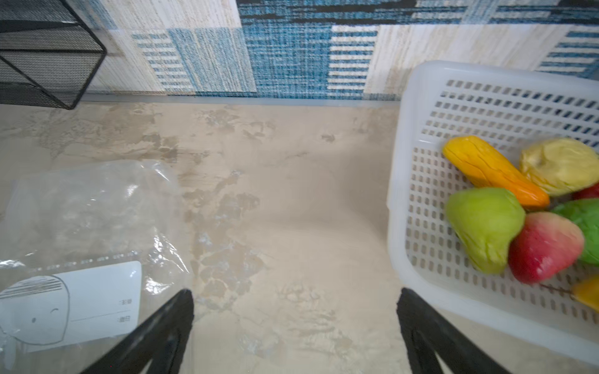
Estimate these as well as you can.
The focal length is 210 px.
Before grasping the white perforated basket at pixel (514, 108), should you move the gripper right?
yes
How far should the end effector advance along its axis to be level with the white perforated basket?
213 millimetres
How far across, left or right, is the light green fruit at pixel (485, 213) from the jaws?
right 198 millimetres
What distance separates the light green fruit from the camera?
217 millimetres
Find how much the white perforated basket is above or below the end effector axis, per the wrist camera.
up 48 millimetres
